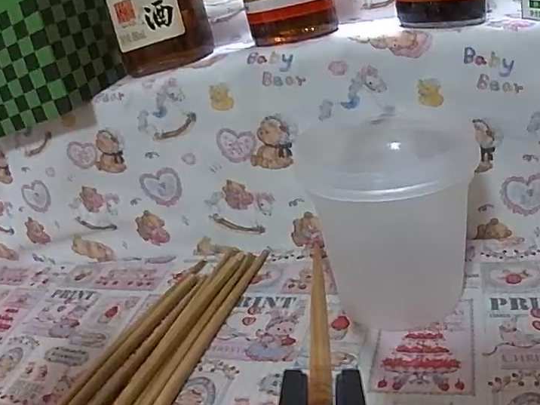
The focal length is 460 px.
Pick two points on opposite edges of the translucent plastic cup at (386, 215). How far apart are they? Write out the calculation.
Actual span ≈ 13.0 cm
Edge pixels: (386, 115), (386, 329)
Span in the image = 329 - 115 = 214 px
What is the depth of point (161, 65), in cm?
30.4
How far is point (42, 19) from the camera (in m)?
0.237
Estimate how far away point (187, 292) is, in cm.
32.8
